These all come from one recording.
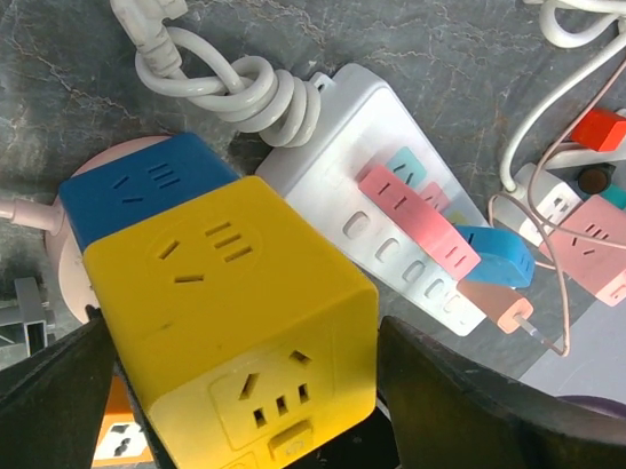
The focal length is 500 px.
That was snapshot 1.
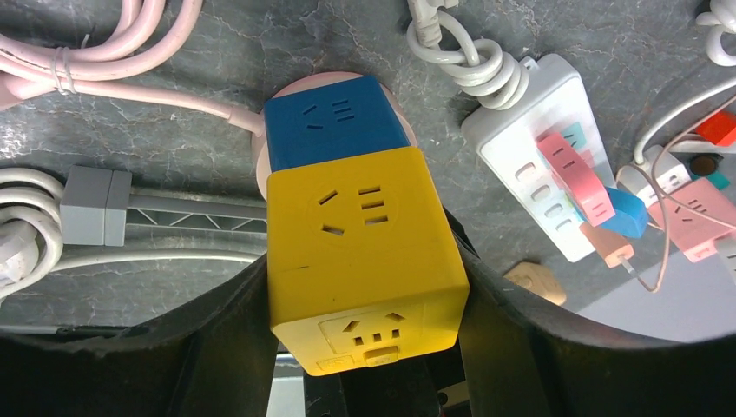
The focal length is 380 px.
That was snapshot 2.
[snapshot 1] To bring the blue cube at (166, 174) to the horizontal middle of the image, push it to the right.
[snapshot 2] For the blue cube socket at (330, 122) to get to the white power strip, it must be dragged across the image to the right.
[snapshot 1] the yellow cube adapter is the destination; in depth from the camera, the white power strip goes closer
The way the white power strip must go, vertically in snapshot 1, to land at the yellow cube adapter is down.
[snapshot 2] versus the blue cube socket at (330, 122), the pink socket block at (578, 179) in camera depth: farther
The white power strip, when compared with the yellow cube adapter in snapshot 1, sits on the right.
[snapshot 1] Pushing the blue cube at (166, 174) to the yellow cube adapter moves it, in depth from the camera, closer
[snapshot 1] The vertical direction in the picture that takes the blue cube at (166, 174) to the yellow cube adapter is down.
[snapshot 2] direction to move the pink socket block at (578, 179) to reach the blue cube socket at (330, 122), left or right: left
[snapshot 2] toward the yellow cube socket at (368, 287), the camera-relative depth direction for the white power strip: closer
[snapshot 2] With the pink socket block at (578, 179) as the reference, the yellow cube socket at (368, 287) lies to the left in the picture.
